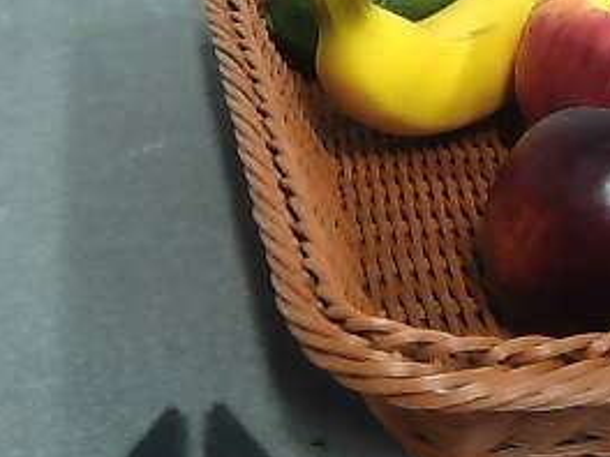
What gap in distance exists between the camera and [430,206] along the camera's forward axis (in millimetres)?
356

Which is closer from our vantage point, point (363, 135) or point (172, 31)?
point (363, 135)

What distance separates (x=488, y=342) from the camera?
0.220 meters

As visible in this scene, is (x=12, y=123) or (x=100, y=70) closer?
(x=12, y=123)

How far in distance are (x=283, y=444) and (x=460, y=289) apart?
77 mm

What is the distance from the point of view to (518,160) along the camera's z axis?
288mm

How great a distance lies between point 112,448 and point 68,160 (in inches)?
5.89

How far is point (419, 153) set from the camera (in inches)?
15.02

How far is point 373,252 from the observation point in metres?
0.334

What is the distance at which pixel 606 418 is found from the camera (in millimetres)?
249

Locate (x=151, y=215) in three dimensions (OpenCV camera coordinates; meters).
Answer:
(-0.054, -0.004, 0.365)

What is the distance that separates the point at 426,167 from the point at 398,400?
0.168 metres

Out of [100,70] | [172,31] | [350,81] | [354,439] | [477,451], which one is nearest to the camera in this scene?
[477,451]

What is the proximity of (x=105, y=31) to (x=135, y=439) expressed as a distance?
263mm

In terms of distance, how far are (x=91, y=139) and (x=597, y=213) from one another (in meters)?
0.212

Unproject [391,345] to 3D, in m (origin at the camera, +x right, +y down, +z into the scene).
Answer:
(0.018, 0.024, 0.220)

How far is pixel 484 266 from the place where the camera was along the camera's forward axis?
11.83 inches

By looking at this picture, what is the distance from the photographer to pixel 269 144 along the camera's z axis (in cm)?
28.6

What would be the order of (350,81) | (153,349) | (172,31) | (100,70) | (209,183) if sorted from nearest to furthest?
(153,349), (350,81), (209,183), (100,70), (172,31)

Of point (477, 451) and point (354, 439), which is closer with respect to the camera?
point (477, 451)

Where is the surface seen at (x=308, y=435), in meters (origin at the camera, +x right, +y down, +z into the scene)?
(0.001, 0.055, 0.284)

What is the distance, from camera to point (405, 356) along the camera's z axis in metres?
0.220

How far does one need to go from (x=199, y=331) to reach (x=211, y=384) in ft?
0.074
